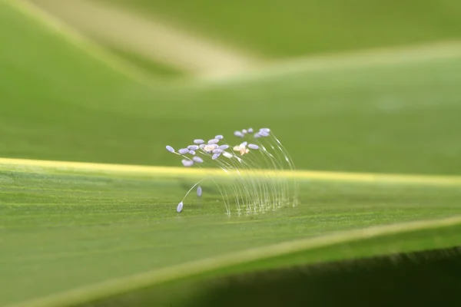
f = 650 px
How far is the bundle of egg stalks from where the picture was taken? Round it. About 6 cm
